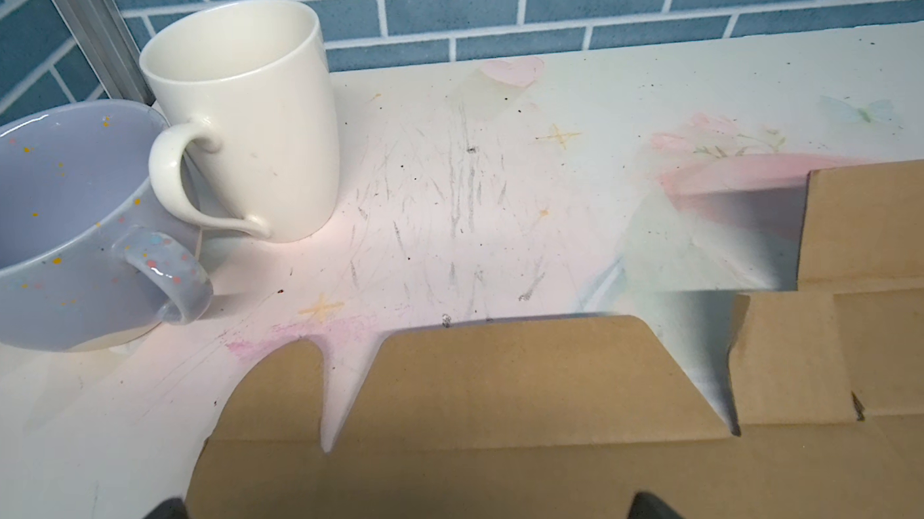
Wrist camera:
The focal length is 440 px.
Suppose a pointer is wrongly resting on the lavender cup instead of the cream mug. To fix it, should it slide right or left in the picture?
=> right
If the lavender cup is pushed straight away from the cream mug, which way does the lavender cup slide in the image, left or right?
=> left
